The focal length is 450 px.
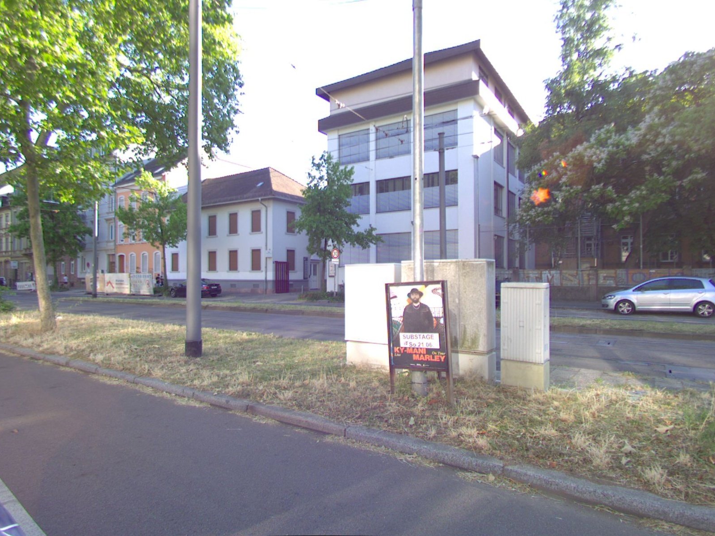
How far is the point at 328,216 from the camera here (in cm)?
2673

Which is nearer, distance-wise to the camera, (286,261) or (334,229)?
(334,229)

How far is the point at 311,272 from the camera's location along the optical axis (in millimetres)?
41450

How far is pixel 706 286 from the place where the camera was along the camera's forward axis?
18025mm

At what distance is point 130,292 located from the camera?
123 feet

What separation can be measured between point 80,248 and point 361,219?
3813 centimetres

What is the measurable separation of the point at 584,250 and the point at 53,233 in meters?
53.0

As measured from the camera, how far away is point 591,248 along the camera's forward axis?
4174 centimetres

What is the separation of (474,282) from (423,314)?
110 cm

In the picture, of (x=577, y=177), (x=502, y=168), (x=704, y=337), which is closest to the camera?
(x=704, y=337)

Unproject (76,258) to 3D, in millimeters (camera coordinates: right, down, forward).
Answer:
(-31340, -1063, 47579)

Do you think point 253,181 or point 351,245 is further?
point 253,181

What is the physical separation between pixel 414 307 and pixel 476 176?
25.4 m

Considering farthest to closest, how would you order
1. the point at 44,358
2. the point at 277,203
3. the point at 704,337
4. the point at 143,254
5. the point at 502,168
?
1. the point at 143,254
2. the point at 277,203
3. the point at 502,168
4. the point at 704,337
5. the point at 44,358

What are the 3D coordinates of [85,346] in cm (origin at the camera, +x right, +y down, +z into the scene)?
(-493, 139, 776)

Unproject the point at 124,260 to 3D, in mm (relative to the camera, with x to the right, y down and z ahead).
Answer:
(-26081, -799, 48088)

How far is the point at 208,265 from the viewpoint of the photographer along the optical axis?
40650 mm

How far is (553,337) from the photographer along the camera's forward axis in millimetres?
5219

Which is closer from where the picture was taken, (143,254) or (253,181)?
(253,181)

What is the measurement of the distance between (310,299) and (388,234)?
23.7 feet

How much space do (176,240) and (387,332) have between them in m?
37.5

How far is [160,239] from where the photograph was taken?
37.1 m

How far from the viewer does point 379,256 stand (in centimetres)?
3133
